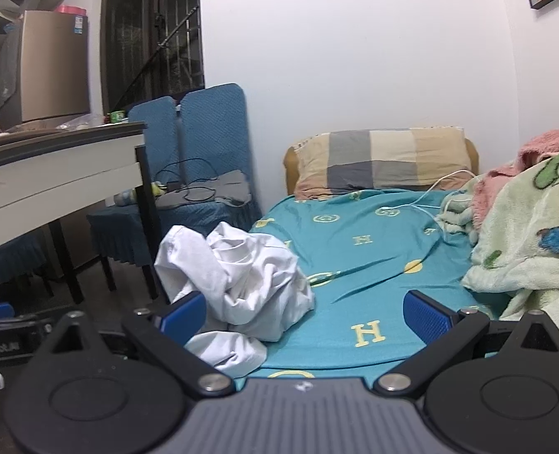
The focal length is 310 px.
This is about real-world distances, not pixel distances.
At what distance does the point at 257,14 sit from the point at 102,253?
4.528 ft

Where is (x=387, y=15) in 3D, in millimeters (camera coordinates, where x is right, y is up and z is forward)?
(460, 944, 1073)

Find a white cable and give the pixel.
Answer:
(406, 205)

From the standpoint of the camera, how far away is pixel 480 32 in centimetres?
95.7

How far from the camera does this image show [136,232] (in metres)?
1.205

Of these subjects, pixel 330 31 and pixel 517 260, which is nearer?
pixel 517 260

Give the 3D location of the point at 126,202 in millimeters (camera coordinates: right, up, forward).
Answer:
(-732, 112, 1345)

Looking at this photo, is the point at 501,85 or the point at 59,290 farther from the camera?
the point at 59,290

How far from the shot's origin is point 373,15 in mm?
1095

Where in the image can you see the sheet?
(363, 253)

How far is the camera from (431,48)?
1066 mm

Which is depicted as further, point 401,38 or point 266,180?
point 266,180

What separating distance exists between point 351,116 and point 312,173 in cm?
36.5

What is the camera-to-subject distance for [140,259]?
4.098 ft

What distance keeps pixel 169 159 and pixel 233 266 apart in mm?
1266

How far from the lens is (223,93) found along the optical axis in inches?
55.32

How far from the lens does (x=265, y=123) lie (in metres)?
1.417

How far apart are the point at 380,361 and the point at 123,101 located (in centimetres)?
203.4

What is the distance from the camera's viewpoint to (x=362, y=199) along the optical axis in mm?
968
